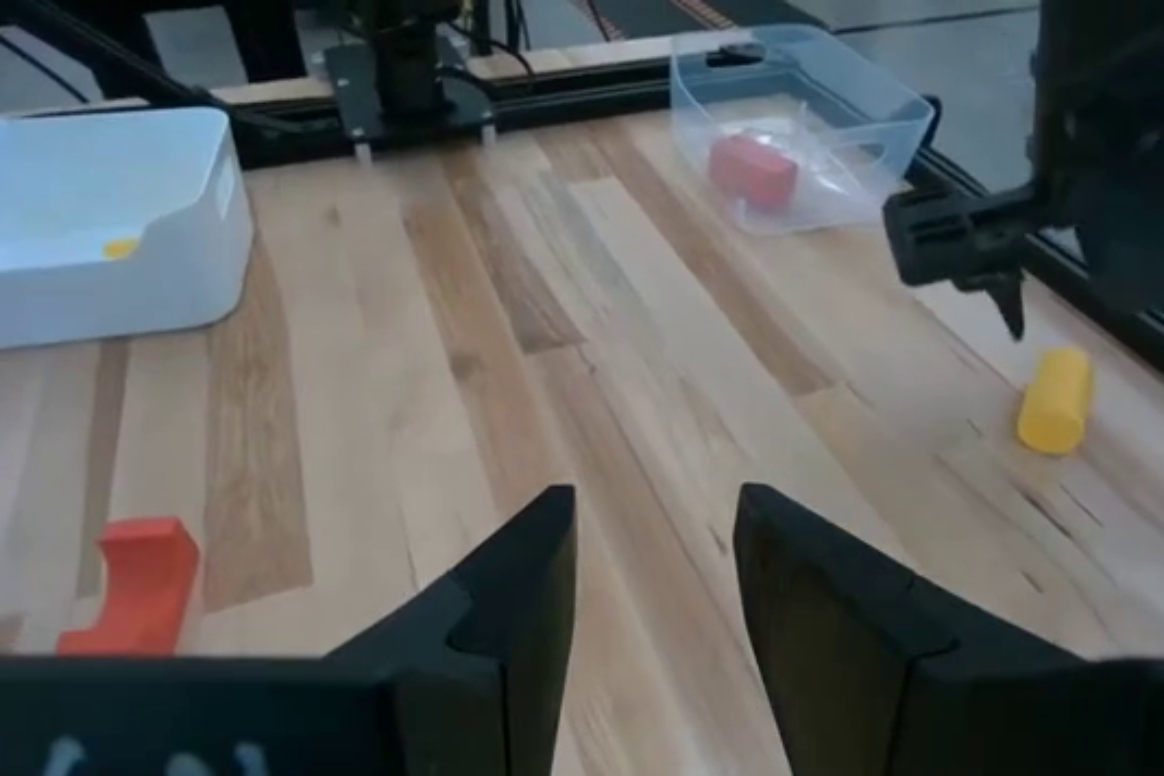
Suppose someone stood far beyond both objects, looking straight back toward the camera. Which would be nearer to them, the red block near column 753, row 173 or the orange arch block near column 149, row 546?
[A] the orange arch block
[B] the red block
B

From the camera's view, which side of the yellow block near column 1053, row 413 faces away from the orange arch block near column 149, row 546, left or right, so a sideways reach there won't hit the orange arch block near column 149, row 546?
[A] left
[B] right
B

If the orange arch block near column 149, row 546 were slid sideways to the farther side edge of the photo, which edge would it reach, left or right?
[A] right
[B] left
A

Numbering them 1 and 2 from the left in this photo, which gets number 1, the red block near column 753, row 173 or the yellow block near column 1053, row 413?
[A] the red block
[B] the yellow block
A

